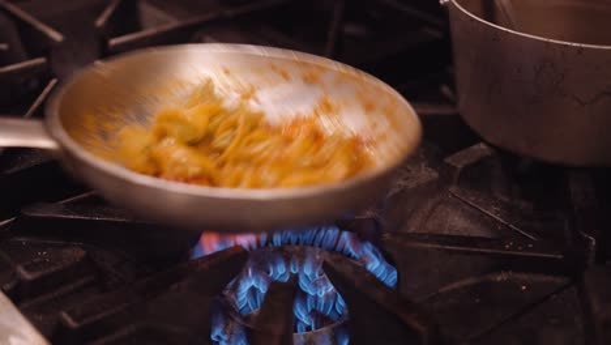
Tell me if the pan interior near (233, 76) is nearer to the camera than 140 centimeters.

yes

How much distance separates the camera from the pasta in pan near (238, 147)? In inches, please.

30.3 inches

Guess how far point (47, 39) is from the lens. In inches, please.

39.6 inches

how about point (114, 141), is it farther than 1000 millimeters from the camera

no

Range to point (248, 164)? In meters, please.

0.756 meters

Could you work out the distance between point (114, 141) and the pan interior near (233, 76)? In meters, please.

0.109 meters

